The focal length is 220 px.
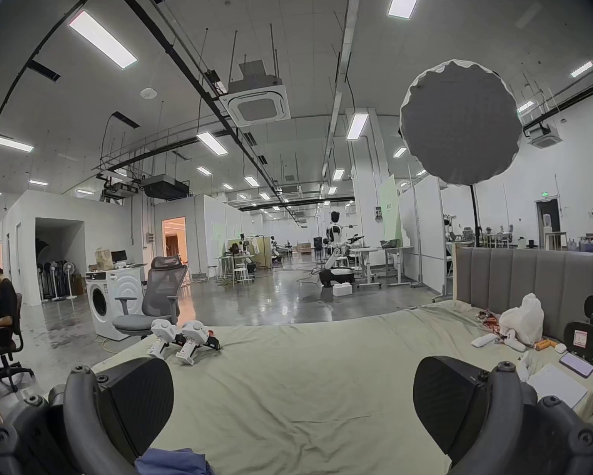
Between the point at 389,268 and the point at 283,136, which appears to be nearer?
the point at 389,268

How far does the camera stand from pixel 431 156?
1209 millimetres

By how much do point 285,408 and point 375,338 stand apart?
0.573 meters

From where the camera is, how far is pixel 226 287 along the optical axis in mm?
5261

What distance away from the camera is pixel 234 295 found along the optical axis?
4432 millimetres

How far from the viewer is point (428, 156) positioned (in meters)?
1.224

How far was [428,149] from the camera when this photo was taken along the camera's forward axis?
1.188 meters

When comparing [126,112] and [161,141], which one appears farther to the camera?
[161,141]

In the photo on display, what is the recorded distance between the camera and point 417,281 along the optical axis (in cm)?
356.3

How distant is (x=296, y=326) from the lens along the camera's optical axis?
3.887 feet

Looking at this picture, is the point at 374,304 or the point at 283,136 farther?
the point at 283,136

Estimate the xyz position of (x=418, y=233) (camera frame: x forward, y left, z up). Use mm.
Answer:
(3481, -2160, 93)

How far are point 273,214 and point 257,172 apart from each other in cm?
169.1

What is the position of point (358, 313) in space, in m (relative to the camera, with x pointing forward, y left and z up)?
(2.655, -0.811, -0.980)

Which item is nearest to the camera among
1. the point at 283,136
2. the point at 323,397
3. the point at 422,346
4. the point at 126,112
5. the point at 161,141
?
the point at 323,397

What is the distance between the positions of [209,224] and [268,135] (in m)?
3.679

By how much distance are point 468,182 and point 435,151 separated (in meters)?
0.335

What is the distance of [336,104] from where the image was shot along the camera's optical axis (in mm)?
4589

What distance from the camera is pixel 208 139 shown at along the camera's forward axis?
427.4 cm

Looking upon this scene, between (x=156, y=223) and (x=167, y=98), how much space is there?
4.324 m

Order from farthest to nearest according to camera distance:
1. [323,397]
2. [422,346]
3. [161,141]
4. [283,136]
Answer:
[283,136]
[161,141]
[422,346]
[323,397]

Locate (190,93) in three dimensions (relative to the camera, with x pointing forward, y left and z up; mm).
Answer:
(4332, 2630, 3687)

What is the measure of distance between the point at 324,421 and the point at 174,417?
43.3 cm
